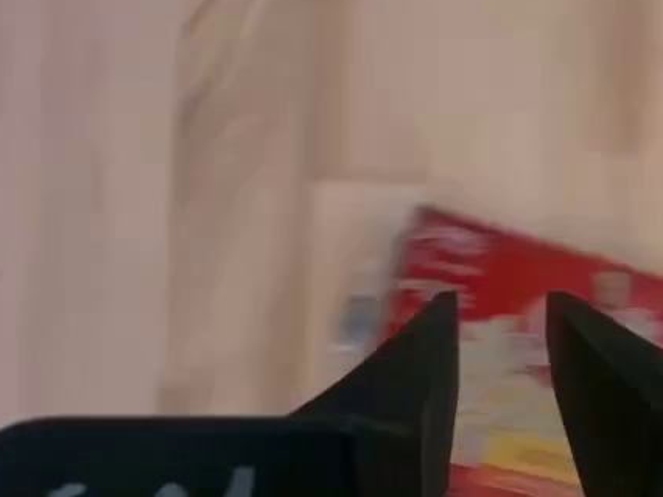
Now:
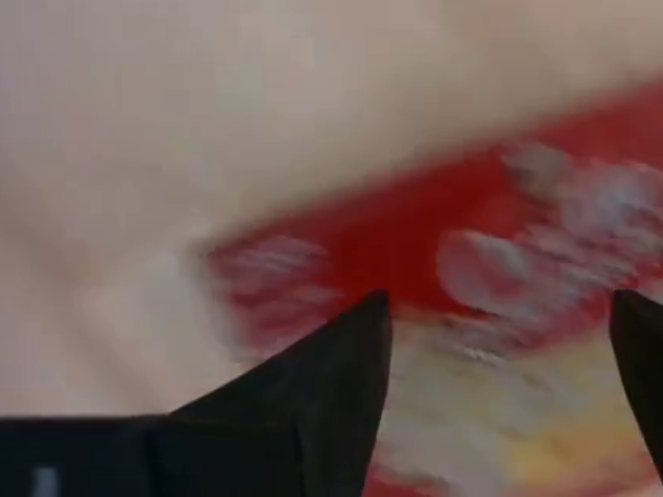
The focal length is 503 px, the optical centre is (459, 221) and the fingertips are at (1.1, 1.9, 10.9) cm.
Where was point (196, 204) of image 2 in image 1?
[430, 179]
